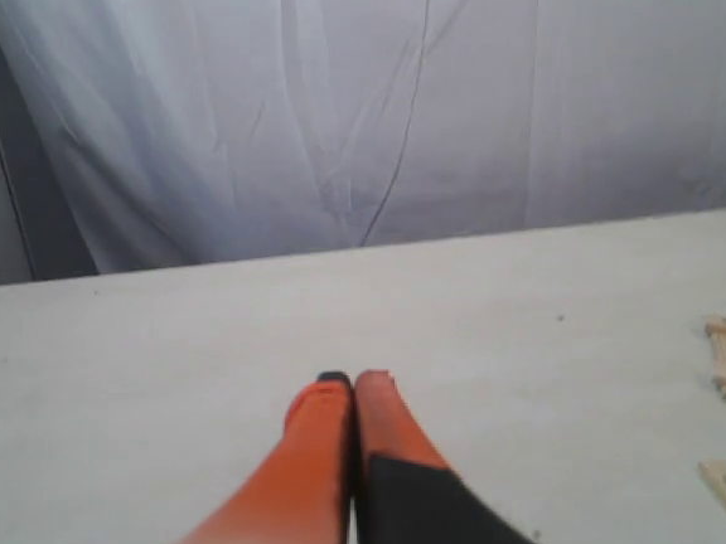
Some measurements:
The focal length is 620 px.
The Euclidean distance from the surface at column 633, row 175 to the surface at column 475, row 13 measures 32.5 cm.
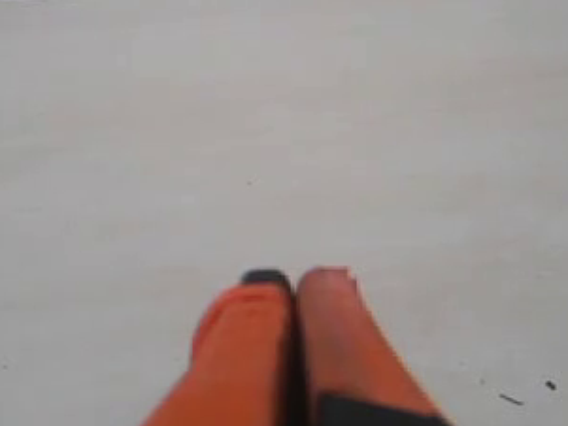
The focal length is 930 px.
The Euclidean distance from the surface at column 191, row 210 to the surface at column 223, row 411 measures 37.9 cm.
